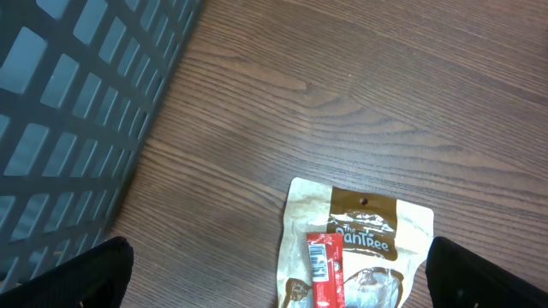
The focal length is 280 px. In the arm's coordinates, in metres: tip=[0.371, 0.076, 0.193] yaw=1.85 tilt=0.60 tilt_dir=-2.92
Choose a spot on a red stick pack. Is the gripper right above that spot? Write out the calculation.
Red stick pack: at (324, 242)
Where the gripper would land: (266, 214)
Gap right in the image ~ 0.054 m
Gap up in the image ~ -0.024 m
Image right, in the arm's axes = (cos(yaw), sin(yaw)) = (cos(1.85), sin(1.85)) = (-0.276, 0.961)
Image up, in the arm's axes = (-sin(yaw), cos(yaw)) = (-0.961, -0.276)
Move = gap right * image right + gap up * image up = 0.054 * (-0.276, 0.961) + (-0.024) * (-0.961, -0.276) = (0.008, 0.059) m
Target = tip + move = (0.371, 0.076) + (0.008, 0.059) = (0.379, 0.135) m
Distance to move = sqrt(0.008**2 + 0.059**2) = 0.060 m
Lined up (within 0.02 m)? 0.060 >= 0.02, so no
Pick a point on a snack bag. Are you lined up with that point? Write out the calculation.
Snack bag: at (385, 226)
Where the gripper would land: (266, 214)
Gap right in the image ~ 0.119 m
Gap up in the image ~ -0.009 m
Image right, in the arm's axes = (cos(yaw), sin(yaw)) = (cos(1.85), sin(1.85)) = (-0.276, 0.961)
Image up, in the arm's axes = (-sin(yaw), cos(yaw)) = (-0.961, -0.276)
Move = gap right * image right + gap up * image up = 0.119 * (-0.276, 0.961) + (-0.009) * (-0.961, -0.276) = (-0.024, 0.117) m
Target = tip + move = (0.371, 0.076) + (-0.024, 0.117) = (0.347, 0.193) m
Distance to move = sqrt((-0.024)**2 + 0.117**2) = 0.119 m
Lined up (within 0.02 m)? 0.119 >= 0.02, so no
